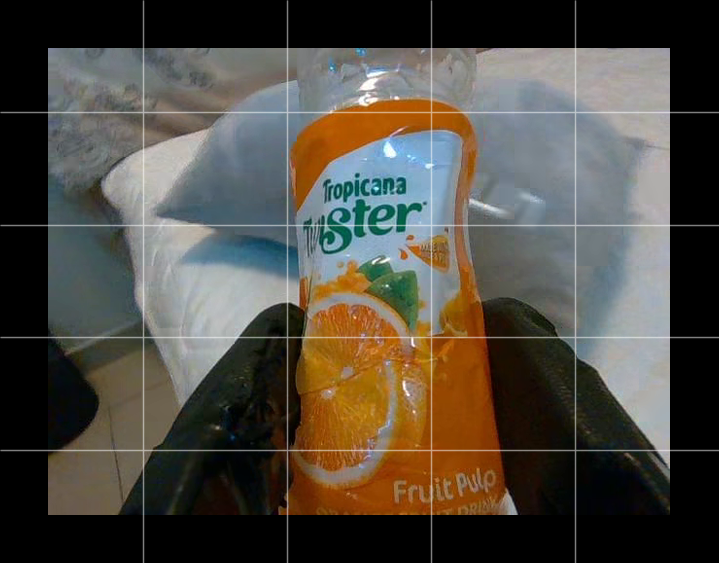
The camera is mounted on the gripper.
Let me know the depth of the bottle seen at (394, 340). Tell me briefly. It's roughly 7.4 centimeters from the lens.
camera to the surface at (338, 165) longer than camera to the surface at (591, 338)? Nope.
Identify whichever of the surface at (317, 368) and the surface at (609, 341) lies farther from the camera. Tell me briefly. Looks like the surface at (609, 341).
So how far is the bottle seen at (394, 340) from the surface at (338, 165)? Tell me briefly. It's about 4.0 centimeters.
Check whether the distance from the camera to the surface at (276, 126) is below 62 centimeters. Yep.
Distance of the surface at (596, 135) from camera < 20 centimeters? Nope.
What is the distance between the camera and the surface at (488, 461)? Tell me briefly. Maybe 7.2 centimeters.
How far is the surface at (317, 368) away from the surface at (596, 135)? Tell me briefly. roughly 29.9 centimeters
